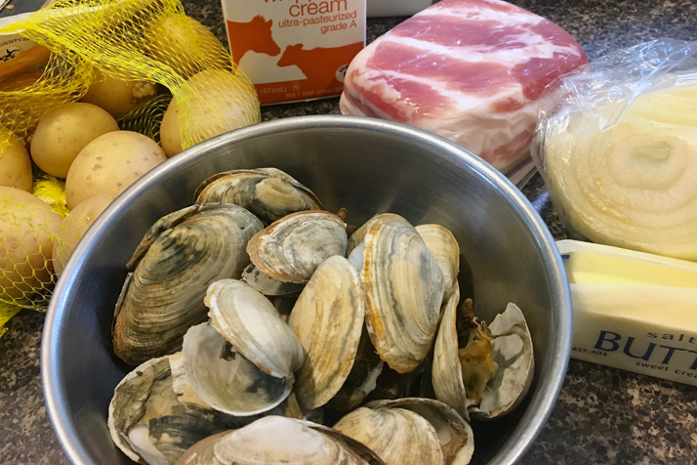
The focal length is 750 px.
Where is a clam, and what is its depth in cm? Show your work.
Position in the image: (179, 276)
Edges: (118, 355), (233, 204)
Size in the image = √((233 − 118)² + (355 − 204)²) = 190 px
True size ≈ 7.7 cm
Depth = focal length × true size / size in the image = 750 × 7.7 / 190 = 30.4 cm
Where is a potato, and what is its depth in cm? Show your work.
Position in the image: (110, 165)
Edges: (64, 190), (155, 143)
Size in the image = √((155 − 64)² + (190 − 143)²) = 102 px
True size ≈ 5.2 cm
Depth = focal length × true size / size in the image = 750 × 5.2 / 102 = 38.2 cm
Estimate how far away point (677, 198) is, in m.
0.336
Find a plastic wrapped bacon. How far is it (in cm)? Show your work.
Position in the image: (464, 75)
Edges: (345, 83), (587, 60)
Size in the image = √((587 − 345)² + (83 − 60)²) = 243 px
True size ≈ 12.8 cm
Depth = focal length × true size / size in the image = 750 × 12.8 / 243 = 39.5 cm
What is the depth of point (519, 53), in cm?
40.2
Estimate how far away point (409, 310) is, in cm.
29.0
